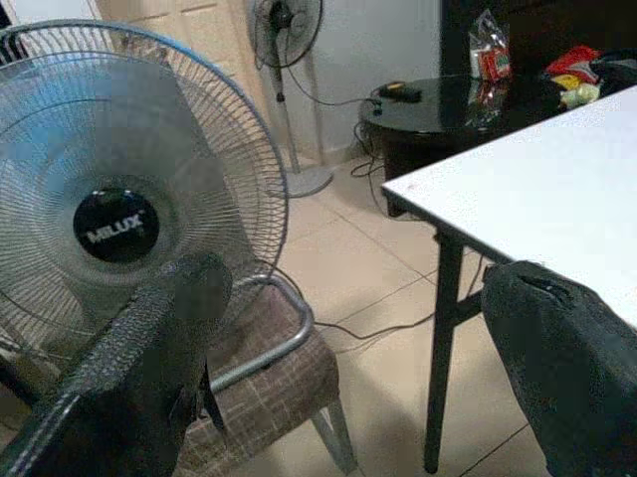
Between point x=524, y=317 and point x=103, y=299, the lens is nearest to point x=524, y=317.
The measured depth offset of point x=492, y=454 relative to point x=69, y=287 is 351 mm.
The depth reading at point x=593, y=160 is 490 mm.
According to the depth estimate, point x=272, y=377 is 639 mm from the camera.
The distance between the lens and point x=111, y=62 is 446 mm.
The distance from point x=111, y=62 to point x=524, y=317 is 500 mm.
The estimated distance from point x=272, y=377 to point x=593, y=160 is 531 mm.
